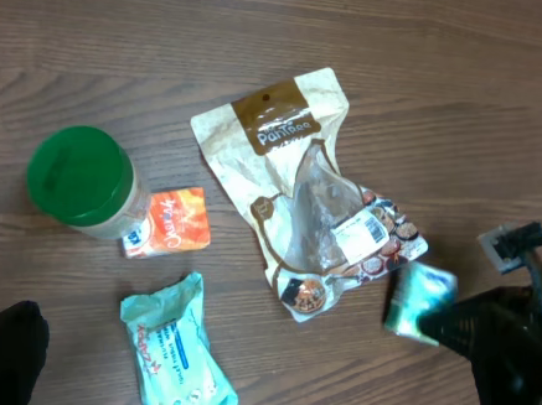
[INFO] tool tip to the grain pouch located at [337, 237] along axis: 24.7 cm
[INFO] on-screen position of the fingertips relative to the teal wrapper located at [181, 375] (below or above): above
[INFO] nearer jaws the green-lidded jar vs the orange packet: the green-lidded jar
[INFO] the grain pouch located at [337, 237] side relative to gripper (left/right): right
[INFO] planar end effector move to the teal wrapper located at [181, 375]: left 4.9 cm / down 21.8 cm
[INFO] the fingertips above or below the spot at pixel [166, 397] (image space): above
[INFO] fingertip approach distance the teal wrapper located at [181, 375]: 15.7 cm
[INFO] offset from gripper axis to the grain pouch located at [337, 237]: right 9.0 cm / down 14.0 cm
